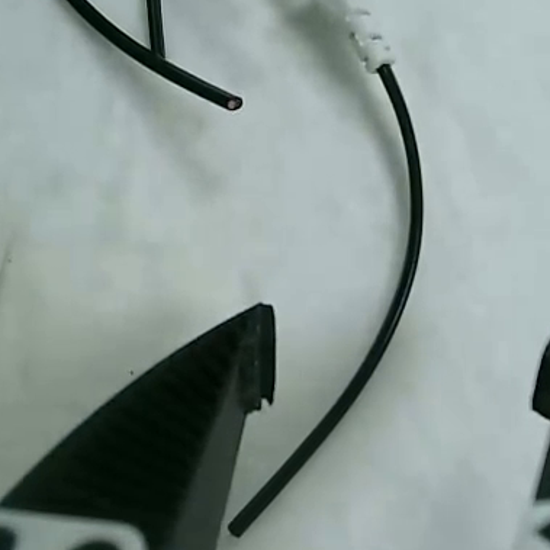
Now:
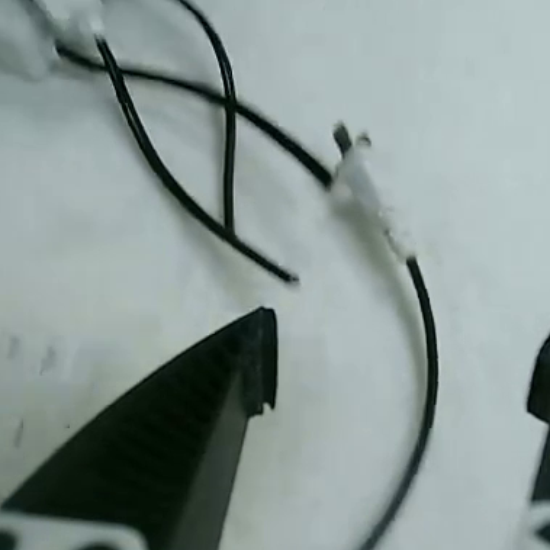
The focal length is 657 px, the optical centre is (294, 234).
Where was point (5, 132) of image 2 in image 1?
out of view
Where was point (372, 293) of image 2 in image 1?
[336, 110]
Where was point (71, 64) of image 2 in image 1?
out of view
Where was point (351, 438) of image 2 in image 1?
[320, 283]
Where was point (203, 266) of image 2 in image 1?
[127, 97]
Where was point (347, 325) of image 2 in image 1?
[308, 151]
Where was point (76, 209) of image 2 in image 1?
out of view
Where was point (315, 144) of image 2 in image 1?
out of view
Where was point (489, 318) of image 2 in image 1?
[484, 126]
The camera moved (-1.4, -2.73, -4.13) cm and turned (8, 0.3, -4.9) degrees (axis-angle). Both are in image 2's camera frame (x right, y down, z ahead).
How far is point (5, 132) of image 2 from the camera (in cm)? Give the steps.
Same point in image 1: out of view, so can't triangulate
Depth by eye ≈ 26.1 cm
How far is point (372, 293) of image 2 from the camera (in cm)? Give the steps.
Same point in image 1: (336, 110)
Lens distortion: small
Without the rotation = (336, 110) rotated by (-8, -0.3, 4.9) degrees = (338, 207)
Parallax in y = 207 - 293 = -86 px
Pixels from centre = 207 - 234 = -27 px
Depth = (focal length · move down - pixels from centre · move ahead) / parallax = (657 · (-2.73) - (-27) · (-4.13)) / (-86) = (-1793.61 - 111.51) / (-86) = -1905.12 / (-86) = 22.2 cm
